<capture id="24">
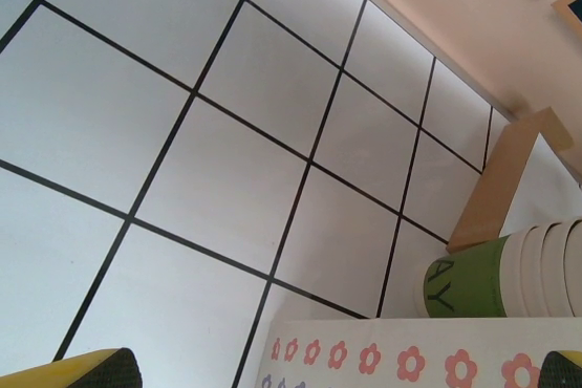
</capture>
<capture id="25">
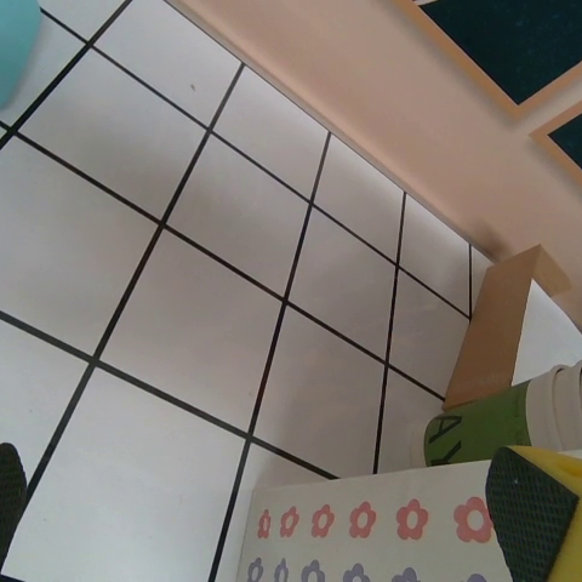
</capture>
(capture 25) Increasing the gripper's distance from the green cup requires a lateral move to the left.
